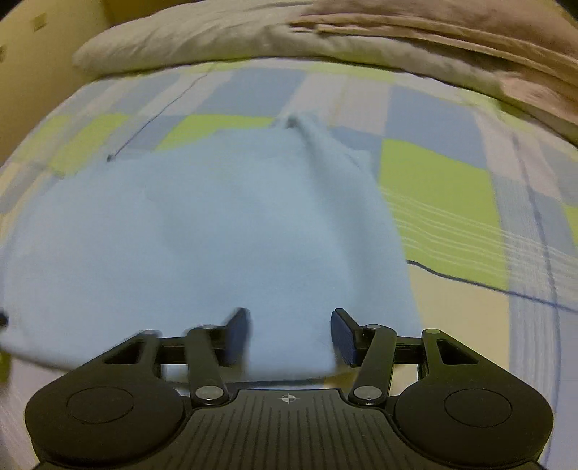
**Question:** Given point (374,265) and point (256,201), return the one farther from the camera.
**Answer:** point (256,201)

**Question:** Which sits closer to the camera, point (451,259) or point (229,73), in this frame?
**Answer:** point (451,259)

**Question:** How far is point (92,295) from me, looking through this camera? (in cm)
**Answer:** 18.1

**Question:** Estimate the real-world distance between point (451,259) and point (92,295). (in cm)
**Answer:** 31.0

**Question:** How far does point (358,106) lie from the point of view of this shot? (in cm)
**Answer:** 34.2

